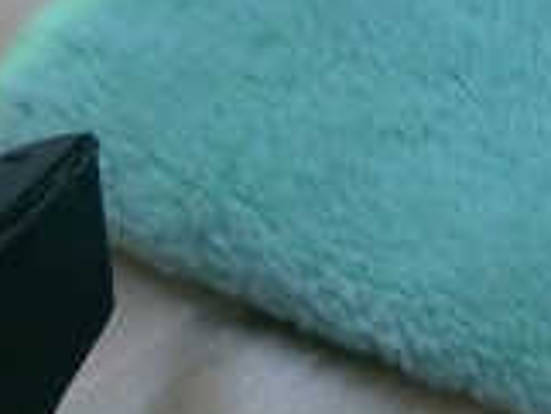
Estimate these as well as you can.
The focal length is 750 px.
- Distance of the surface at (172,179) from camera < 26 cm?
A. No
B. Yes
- B
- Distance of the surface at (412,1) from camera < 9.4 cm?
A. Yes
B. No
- B
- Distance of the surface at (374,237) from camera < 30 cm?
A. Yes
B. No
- A
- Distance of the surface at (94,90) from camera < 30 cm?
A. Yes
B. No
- A
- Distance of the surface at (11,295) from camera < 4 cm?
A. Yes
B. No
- B
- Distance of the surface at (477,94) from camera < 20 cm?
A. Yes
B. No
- A
